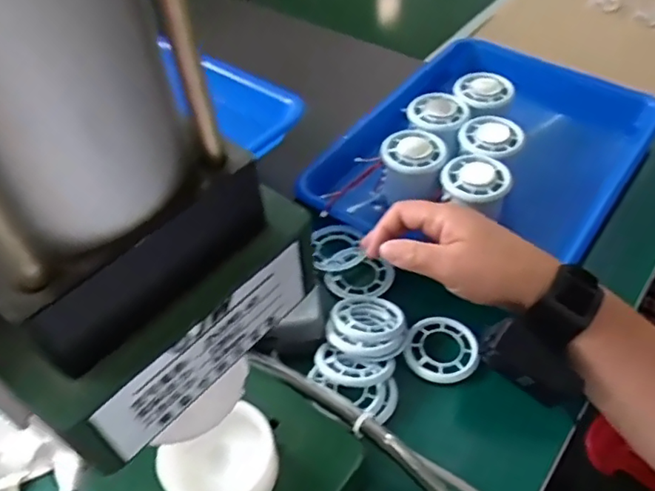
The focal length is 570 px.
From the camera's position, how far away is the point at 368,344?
410 millimetres

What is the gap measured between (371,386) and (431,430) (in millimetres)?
74

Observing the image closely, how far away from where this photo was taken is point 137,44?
134mm

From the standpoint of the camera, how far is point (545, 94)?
2.144 ft

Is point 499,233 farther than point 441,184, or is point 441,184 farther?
point 441,184

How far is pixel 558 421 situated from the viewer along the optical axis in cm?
40.2

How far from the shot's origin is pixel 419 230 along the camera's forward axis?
41.9cm

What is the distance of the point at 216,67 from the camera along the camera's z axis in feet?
1.720

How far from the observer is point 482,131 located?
52.2 cm

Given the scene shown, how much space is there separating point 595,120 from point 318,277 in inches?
15.51

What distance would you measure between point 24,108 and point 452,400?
1.209 ft

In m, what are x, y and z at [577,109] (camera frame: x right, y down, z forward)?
(0.288, -0.155, 0.647)

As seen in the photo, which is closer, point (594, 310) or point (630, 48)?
point (594, 310)

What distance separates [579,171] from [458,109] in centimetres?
24.0

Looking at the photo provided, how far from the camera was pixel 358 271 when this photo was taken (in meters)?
0.481

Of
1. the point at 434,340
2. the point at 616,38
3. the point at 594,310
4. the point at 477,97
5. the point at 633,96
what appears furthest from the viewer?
the point at 616,38

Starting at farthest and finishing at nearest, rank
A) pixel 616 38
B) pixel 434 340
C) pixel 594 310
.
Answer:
1. pixel 616 38
2. pixel 434 340
3. pixel 594 310

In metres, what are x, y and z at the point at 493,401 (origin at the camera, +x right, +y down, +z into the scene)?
(0.125, 0.117, 0.415)

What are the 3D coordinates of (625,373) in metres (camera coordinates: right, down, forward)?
(0.201, 0.086, 0.367)

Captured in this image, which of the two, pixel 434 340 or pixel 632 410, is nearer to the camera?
pixel 632 410

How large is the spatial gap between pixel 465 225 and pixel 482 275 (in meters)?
0.039

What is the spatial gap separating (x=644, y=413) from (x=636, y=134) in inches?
14.56

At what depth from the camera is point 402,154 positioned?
0.502 m
